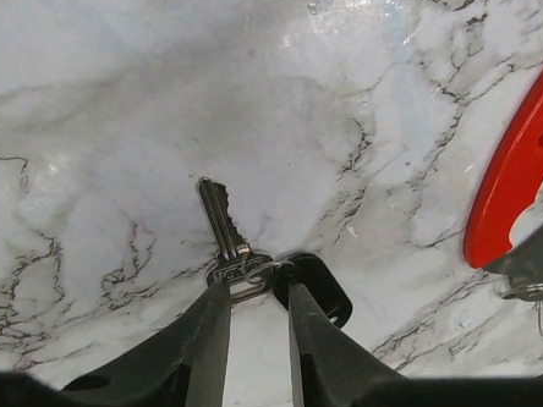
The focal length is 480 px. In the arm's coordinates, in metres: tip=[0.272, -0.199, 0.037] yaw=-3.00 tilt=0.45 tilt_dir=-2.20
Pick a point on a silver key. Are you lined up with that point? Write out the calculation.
Silver key: pixel (219, 223)
Where the gripper would land: (241, 257)
Offset right in the image: about -0.007 m
Offset up in the image: about 0.015 m
Image right, in the arm's axes = (cos(yaw), sin(yaw)) = (cos(-3.00), sin(-3.00)) = (-0.990, -0.141)
Image up, in the arm's axes = (-sin(yaw), cos(yaw)) = (0.141, -0.990)
Move = offset right * image right + offset up * image up = -0.007 * (-0.990, -0.141) + 0.015 * (0.141, -0.990) = (0.009, -0.014) m
Goal = tip + move = (0.272, -0.199) + (0.009, -0.014) = (0.281, -0.213) m
Distance to move = sqrt(0.009^2 + (-0.014)^2) = 0.017 m
Lined up (within 0.02 m)? 0.017 < 0.02, so yes
